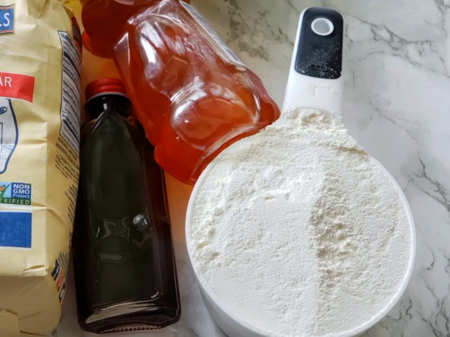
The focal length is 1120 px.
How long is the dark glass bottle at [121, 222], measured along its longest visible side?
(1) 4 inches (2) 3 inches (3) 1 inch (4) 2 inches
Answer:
1
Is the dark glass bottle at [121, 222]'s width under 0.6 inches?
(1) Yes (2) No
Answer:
2
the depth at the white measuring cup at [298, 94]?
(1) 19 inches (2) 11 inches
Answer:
1
